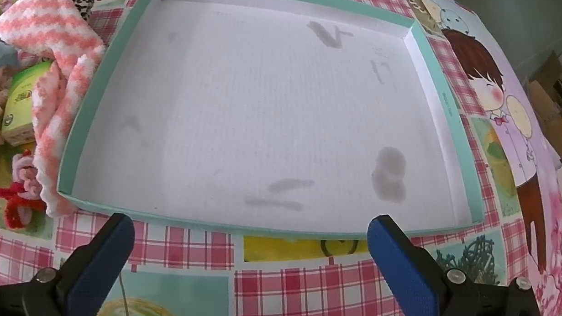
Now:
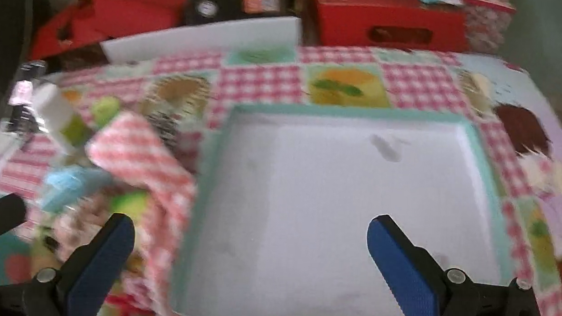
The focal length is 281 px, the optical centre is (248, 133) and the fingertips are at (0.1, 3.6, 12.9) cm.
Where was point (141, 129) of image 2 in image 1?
out of view
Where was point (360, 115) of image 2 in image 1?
out of view
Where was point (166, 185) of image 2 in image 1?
[70, 48]
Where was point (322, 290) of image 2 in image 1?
[248, 174]
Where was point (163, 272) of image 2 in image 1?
[53, 146]
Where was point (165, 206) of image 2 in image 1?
[66, 71]
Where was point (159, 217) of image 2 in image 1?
[57, 81]
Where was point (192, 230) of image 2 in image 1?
[92, 95]
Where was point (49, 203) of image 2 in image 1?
out of view
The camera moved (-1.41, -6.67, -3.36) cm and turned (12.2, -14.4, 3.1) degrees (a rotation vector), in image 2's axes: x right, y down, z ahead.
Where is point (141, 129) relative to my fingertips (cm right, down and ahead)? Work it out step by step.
Same point in image 1: out of view, so can't triangulate
Depth ~ 27.4 cm
Right of the camera ~ -10.9 cm
Down from the camera ~ -0.4 cm
From the fingertips = (right, down, depth) - fingertips = (-10.9, -0.4, 27.4) - (0.1, 3.6, 12.9) = (-11.0, -4.0, 14.5) cm
Is that point where the fingertips would close? no
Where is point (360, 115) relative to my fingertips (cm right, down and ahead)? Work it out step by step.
Same point in image 1: out of view, so can't triangulate
Depth ~ 30.1 cm
Right of the camera ~ 12.7 cm
Down from the camera ~ -2.1 cm
From the fingertips = (right, down, depth) - fingertips = (12.7, -2.1, 30.1) - (0.1, 3.6, 12.9) = (12.6, -5.7, 17.2) cm
Is that point where the fingertips would close? no
